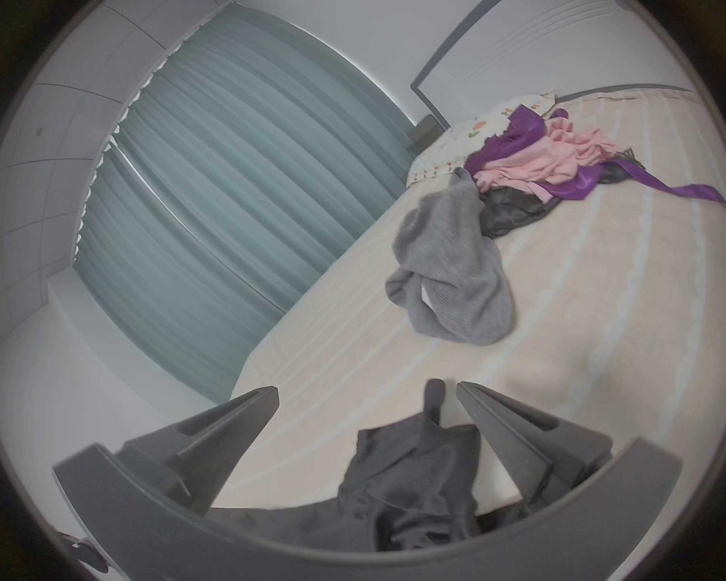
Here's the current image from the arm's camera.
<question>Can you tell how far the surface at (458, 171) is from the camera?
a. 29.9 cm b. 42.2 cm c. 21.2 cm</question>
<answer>a. 29.9 cm</answer>
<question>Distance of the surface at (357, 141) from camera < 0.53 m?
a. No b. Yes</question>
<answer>a. No</answer>
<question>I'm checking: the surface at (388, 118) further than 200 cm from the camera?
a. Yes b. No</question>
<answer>b. No</answer>
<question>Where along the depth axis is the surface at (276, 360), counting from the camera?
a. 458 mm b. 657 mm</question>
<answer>b. 657 mm</answer>
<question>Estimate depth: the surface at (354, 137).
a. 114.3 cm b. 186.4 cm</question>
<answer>a. 114.3 cm</answer>
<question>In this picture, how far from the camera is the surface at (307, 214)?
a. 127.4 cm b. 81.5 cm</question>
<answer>a. 127.4 cm</answer>
